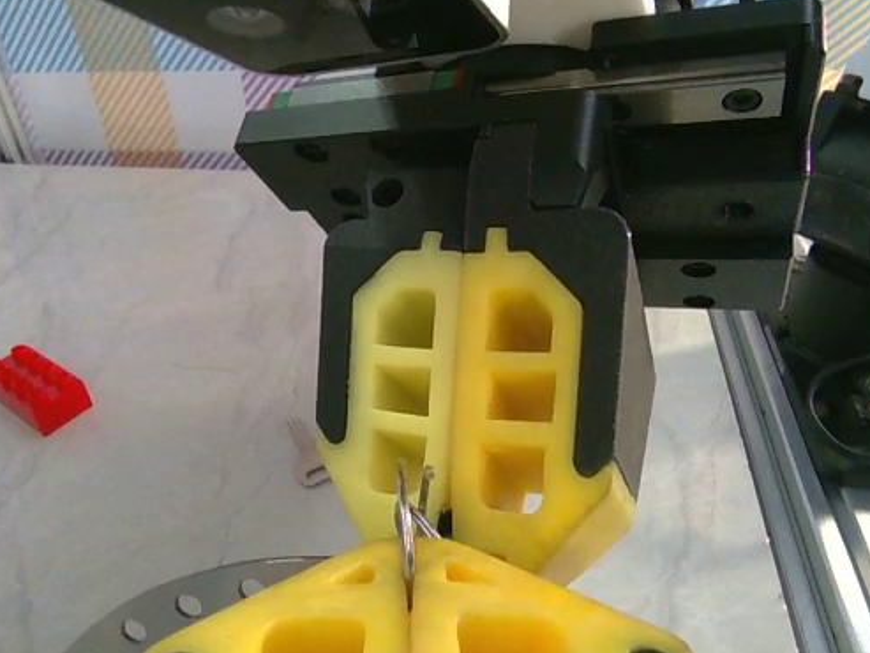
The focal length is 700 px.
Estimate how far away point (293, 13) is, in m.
0.08
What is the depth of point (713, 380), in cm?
39.4
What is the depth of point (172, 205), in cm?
62.4
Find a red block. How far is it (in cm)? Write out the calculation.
Pixel: (45, 394)
Opposite edges: (17, 413), (54, 364)
Size in the image = √((54 − 17)² + (413 − 364)²) = 61 px
Physical size ≈ 3.3 cm
Distance = focal length × physical size / size in the image = 700 × 3.3 / 61 = 37.9 cm
